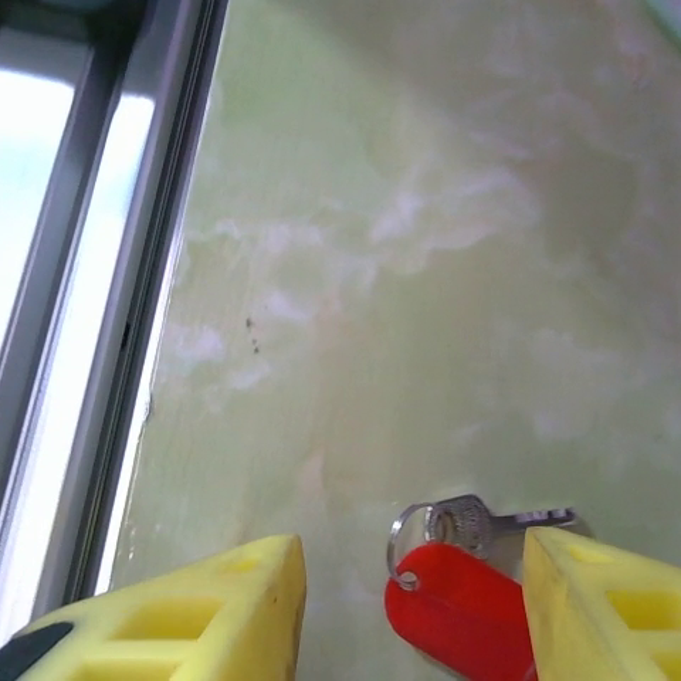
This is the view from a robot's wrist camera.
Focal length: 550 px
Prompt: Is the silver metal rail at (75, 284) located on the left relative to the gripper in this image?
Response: Yes.

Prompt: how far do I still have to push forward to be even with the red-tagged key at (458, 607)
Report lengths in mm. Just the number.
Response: 12

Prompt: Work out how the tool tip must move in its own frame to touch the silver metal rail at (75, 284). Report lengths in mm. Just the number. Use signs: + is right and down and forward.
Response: [-75, -33, 47]

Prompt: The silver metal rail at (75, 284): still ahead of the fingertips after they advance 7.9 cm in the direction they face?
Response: No.

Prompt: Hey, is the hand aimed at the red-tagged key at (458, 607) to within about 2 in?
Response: Yes.

